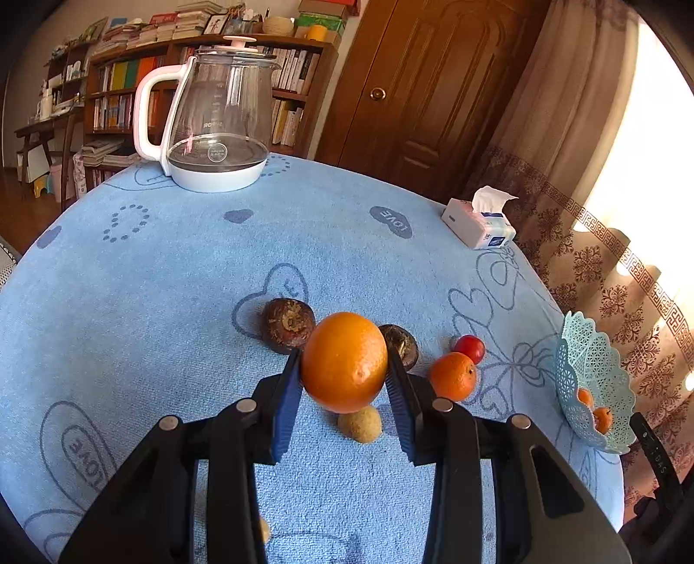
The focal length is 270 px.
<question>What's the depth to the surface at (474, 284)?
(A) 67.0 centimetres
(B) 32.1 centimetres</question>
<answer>B</answer>
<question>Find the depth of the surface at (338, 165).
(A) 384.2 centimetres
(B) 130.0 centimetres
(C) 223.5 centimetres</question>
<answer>B</answer>
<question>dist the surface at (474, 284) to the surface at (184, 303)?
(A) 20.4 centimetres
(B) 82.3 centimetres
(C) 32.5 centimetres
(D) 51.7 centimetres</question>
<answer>C</answer>
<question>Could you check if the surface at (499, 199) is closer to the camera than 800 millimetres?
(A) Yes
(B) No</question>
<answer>A</answer>
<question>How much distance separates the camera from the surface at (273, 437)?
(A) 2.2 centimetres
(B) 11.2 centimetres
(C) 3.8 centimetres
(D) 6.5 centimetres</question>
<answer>D</answer>
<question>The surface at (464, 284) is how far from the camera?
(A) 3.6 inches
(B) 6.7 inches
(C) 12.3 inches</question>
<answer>C</answer>
